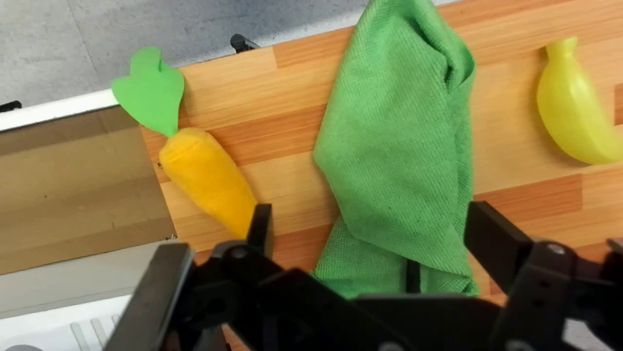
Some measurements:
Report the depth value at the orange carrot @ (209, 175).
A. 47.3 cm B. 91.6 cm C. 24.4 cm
C
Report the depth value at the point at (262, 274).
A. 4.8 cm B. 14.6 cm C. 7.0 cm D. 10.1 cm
D
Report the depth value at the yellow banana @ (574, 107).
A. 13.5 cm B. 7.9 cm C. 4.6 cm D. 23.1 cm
D
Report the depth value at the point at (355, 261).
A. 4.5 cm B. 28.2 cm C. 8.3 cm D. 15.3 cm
B
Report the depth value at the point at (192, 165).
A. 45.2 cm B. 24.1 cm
B
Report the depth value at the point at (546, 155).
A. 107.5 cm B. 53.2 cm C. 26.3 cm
C
